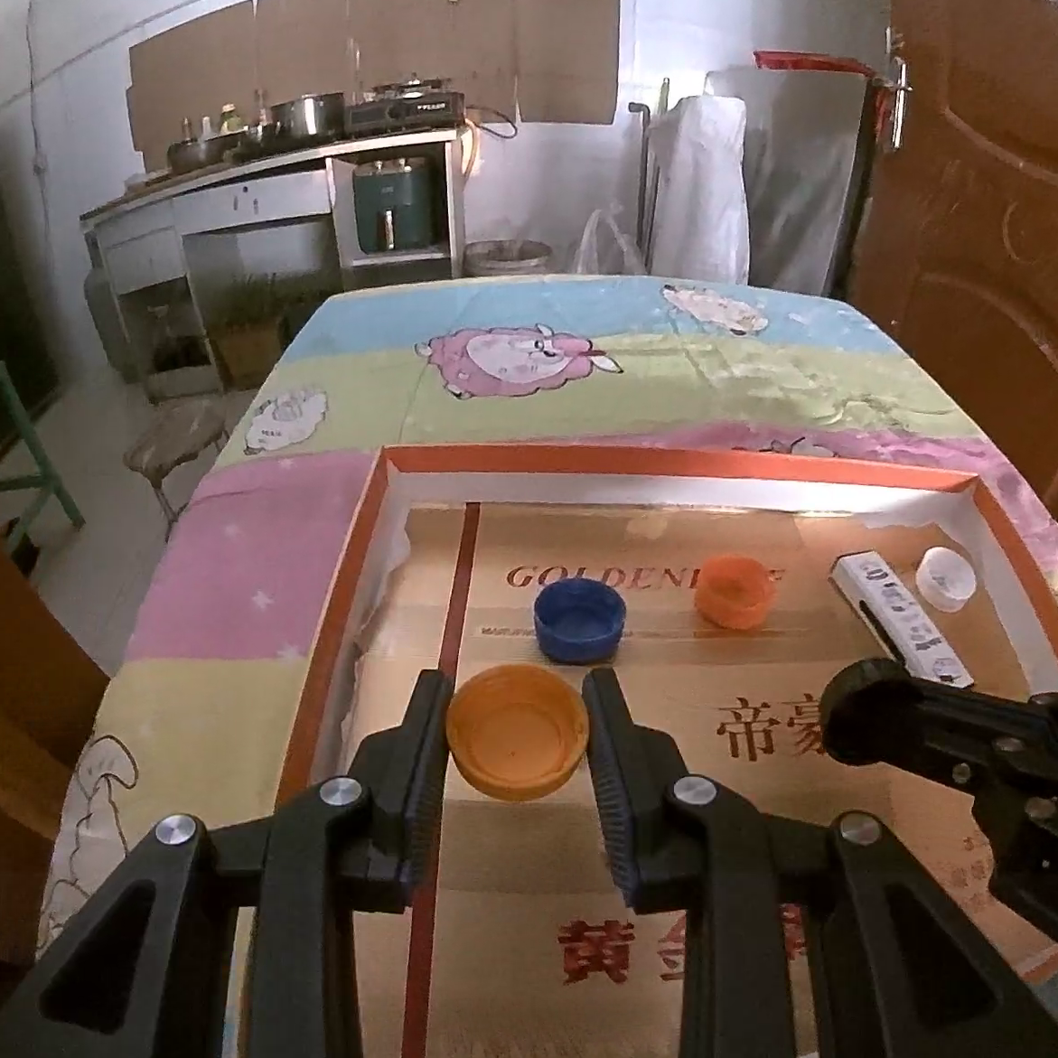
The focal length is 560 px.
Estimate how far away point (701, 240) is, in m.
1.144
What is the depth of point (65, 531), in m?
1.185
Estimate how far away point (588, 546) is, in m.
0.226
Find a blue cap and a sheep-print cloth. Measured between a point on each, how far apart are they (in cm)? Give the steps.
Blue cap: at (578, 613), depth ≈ 18.5 cm
Sheep-print cloth: at (628, 360), depth ≈ 34.7 cm
Gap across the image ≈ 15.3 cm
Depth gap = 34.7 - 18.5 = 16.2 cm
Total distance = √(gap across the image² + depth gap²) = √(15.3² + 16.2²) = 22.3 cm
